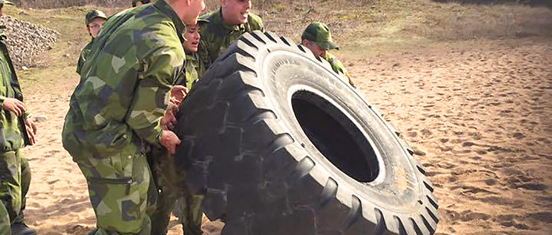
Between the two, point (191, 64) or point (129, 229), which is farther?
point (191, 64)

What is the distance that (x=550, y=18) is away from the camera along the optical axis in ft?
58.4

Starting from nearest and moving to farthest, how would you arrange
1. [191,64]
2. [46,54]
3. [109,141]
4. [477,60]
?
[109,141], [191,64], [477,60], [46,54]

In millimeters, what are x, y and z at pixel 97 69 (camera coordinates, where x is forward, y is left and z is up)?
(2236, 820, 221)

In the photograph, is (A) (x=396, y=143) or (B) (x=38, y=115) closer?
(A) (x=396, y=143)

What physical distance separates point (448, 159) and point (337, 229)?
3.43 metres

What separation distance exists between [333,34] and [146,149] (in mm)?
14674

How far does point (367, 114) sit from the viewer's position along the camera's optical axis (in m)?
3.63

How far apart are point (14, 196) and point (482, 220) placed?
11.4 ft

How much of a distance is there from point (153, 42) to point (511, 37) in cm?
1459

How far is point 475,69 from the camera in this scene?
32.6 feet

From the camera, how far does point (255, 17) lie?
14.5 feet

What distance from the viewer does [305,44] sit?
457 centimetres

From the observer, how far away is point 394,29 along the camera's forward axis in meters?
17.1

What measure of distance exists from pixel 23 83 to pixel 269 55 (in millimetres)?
10638

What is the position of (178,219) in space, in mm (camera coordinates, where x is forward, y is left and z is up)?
(4164, 832, -869)

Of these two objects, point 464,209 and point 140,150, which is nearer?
point 140,150

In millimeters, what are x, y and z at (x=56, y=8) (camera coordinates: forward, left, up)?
(23516, 10578, 5244)

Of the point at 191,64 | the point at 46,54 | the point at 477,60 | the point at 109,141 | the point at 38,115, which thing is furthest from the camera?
the point at 46,54

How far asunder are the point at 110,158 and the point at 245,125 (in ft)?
2.17

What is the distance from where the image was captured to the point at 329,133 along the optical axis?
3.53m

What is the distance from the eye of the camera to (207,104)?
2383 mm

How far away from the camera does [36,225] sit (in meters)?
4.16
